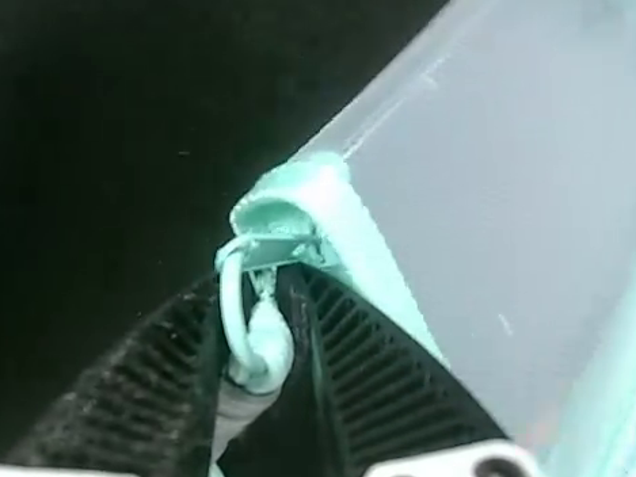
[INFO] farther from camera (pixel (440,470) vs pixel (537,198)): pixel (537,198)
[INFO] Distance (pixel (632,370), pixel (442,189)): 101 mm
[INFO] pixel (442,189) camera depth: 224 mm
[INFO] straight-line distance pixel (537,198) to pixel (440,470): 175 mm
